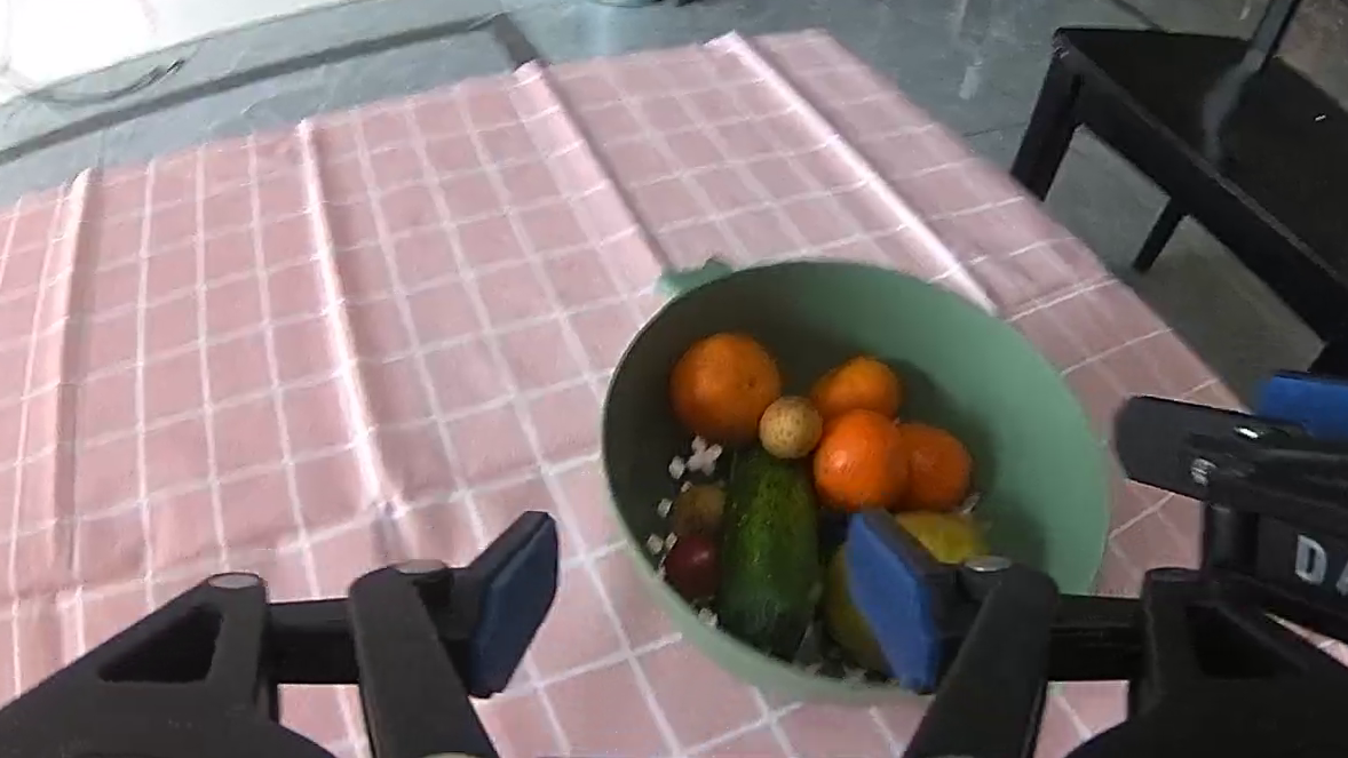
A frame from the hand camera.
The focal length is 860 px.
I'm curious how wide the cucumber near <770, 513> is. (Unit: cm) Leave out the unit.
3.5
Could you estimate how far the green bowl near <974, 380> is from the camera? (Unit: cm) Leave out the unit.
38.0
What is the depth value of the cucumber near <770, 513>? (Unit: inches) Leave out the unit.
12.1
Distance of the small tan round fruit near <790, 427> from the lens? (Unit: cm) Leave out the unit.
33.1
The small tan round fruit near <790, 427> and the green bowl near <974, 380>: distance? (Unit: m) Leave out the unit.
0.104
